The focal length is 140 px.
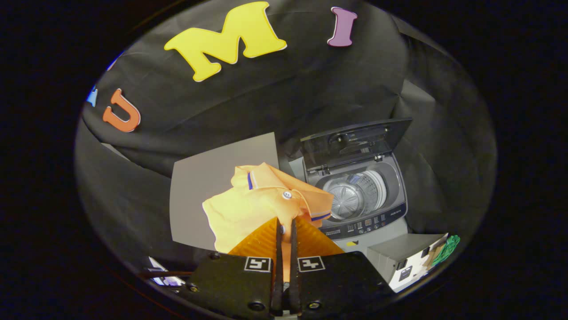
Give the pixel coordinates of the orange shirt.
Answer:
(262, 200)

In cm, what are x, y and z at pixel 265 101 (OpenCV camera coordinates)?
(-10.3, -31.0, 58.0)

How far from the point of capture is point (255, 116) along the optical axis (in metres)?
0.657

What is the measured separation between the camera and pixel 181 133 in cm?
60.7

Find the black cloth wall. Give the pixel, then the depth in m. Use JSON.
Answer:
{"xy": [288, 89], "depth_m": 0.536}

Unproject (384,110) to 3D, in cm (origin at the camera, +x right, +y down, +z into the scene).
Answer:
(61.3, -37.8, 69.0)

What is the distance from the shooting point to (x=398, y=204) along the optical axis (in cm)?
40.7

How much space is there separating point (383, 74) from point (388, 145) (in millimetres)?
426

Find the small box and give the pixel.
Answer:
(408,262)

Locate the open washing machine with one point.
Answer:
(368, 208)

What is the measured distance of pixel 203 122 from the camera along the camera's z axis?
59.6 cm

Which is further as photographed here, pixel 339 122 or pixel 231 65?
pixel 339 122

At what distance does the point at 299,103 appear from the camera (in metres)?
0.636

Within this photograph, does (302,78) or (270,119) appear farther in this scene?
(270,119)

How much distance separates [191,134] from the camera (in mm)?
651

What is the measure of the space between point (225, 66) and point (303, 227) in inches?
21.80

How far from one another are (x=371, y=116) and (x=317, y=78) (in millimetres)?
486

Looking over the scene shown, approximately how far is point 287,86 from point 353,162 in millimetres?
439

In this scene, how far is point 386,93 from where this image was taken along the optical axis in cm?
55.9

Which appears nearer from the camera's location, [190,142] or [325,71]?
[325,71]

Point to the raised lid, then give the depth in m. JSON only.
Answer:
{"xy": [355, 142], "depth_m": 0.373}

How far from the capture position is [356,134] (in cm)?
34.2
